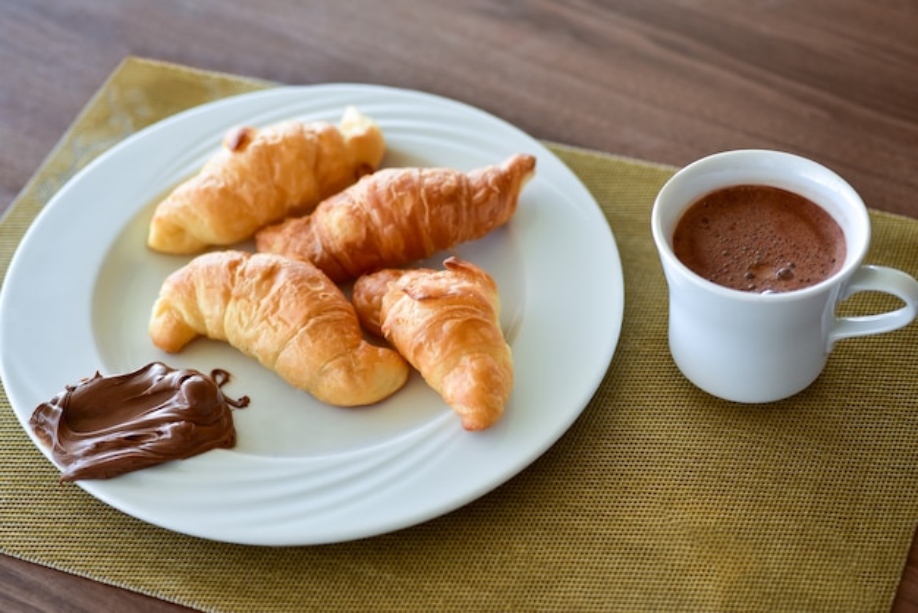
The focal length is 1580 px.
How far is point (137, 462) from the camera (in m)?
0.603
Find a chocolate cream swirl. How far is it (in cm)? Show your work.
Location: (135, 421)
Endpoints: (38, 437), (247, 402)
Span in pixels = √((247 − 38)² + (437 − 402)²) = 212 px
True span ≈ 8.3 cm
Distance from the camera = focal length × true span ÷ span in pixels = 1580 × 8.3 ÷ 212 = 61.9 cm
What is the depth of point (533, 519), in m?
0.604
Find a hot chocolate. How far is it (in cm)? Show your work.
Location: (758, 239)
Endpoints: (675, 232), (845, 248)
Span in pixels = √((845 − 675)² + (248 − 232)²) = 171 px
True span ≈ 6.7 cm
Distance from the camera = focal length × true span ÷ span in pixels = 1580 × 6.7 ÷ 171 = 61.9 cm
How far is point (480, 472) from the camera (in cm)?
60.0
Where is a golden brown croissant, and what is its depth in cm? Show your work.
Location: (399, 216)
Endpoints: (258, 248), (531, 175)
Span in pixels = √((531 − 258)² + (248 − 175)²) = 283 px
True span ≈ 12.1 cm
Distance from the camera = focal length × true span ÷ span in pixels = 1580 × 12.1 ÷ 283 = 67.6 cm
